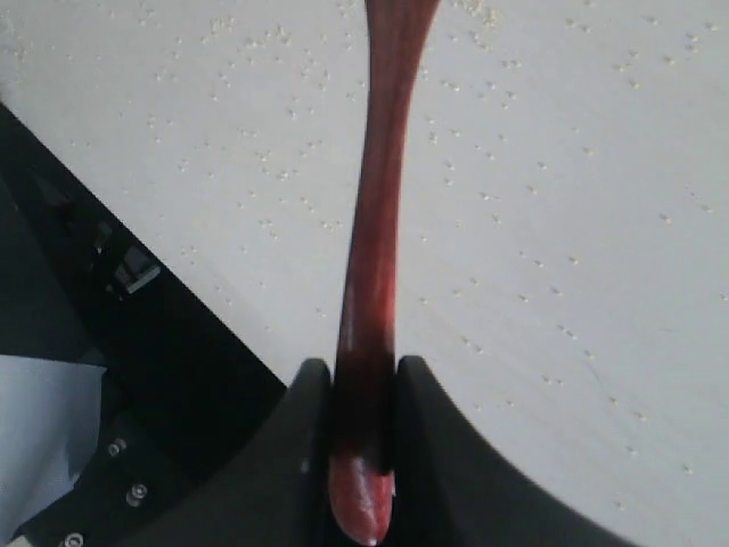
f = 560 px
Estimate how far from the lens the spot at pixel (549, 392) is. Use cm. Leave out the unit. 24.3
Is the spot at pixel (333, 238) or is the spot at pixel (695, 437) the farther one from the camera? spot at pixel (333, 238)
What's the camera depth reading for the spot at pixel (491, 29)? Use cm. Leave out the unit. 22.7
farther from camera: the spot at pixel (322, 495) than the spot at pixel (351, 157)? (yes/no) No.
